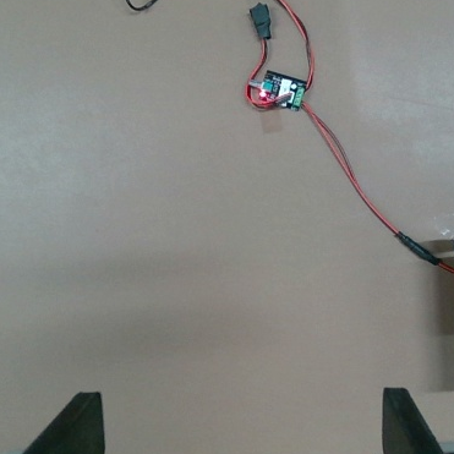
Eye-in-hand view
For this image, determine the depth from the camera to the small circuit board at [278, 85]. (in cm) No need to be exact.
55cm

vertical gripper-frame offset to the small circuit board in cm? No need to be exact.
Up: 19cm

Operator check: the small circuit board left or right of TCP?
Right

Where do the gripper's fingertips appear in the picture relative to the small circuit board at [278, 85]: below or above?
Below

